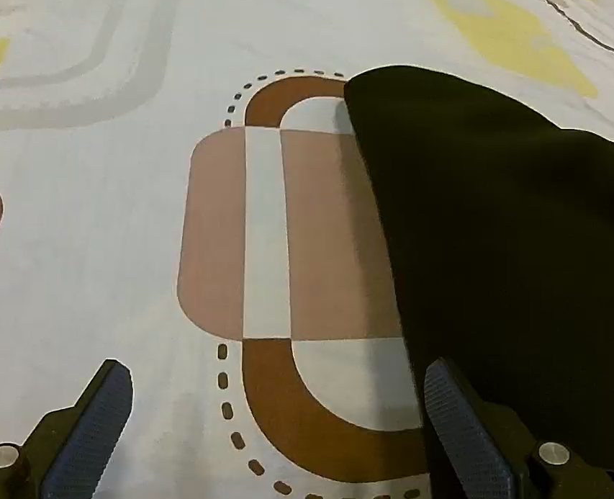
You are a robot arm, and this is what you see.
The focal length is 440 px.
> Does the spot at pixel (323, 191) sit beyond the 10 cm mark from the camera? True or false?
true
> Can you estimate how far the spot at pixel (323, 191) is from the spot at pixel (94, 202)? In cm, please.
Approximately 11 cm.
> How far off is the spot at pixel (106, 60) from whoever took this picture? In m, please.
Looks like 0.25 m.
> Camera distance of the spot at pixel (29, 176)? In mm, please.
Looks like 186 mm.
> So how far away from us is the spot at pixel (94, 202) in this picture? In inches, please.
It's 7 in away.
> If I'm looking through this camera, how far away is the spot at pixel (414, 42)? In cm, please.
Its depth is about 33 cm.
